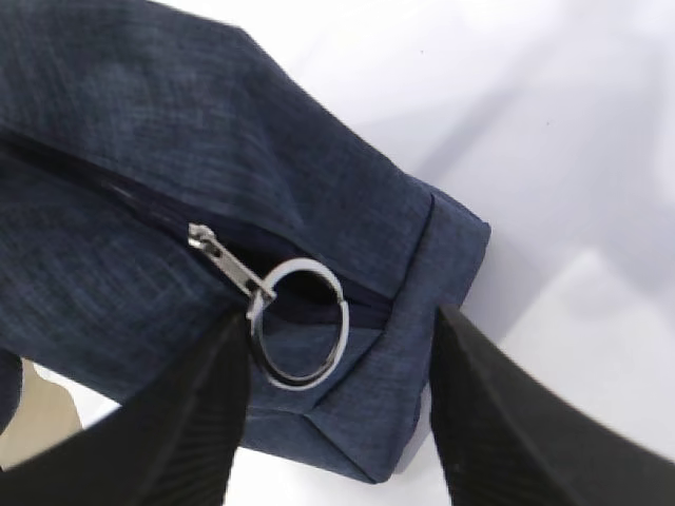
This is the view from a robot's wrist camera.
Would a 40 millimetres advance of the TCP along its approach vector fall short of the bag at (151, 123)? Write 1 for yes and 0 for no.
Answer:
0
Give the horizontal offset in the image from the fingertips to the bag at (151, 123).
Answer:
I'd say 4.1 centimetres left.
